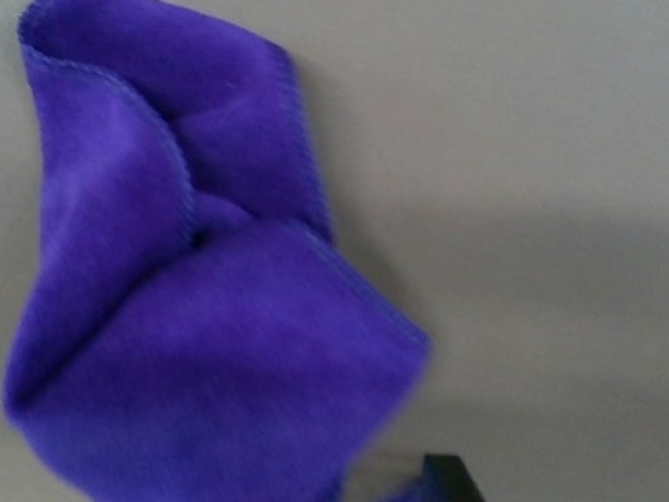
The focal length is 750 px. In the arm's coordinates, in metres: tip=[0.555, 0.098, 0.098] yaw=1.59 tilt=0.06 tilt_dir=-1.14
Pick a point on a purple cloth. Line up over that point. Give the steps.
Purple cloth: at (206, 364)
Spot straight below the gripper: (232, 373)
Gap right in the image: about -0.007 m
Gap up in the image: about 0.003 m
Image right, in the arm's axes = (cos(yaw), sin(yaw)) = (cos(1.59), sin(1.59)) = (-0.019, 1.000)
Image up, in the arm's axes = (-sin(yaw), cos(yaw)) = (-1.000, -0.019)
Move = gap right * image right + gap up * image up = -0.007 * (-0.019, 1.000) + 0.003 * (-1.000, -0.019) = (-0.003, -0.007) m
New position = tip + move = (0.555, 0.098) + (-0.003, -0.007) = (0.552, 0.091) m
Distance to move = sqrt((-0.003)^2 + (-0.007)^2) = 0.008 m
Lined up already (within 0.02 m)? 0.008 < 0.02, so yes
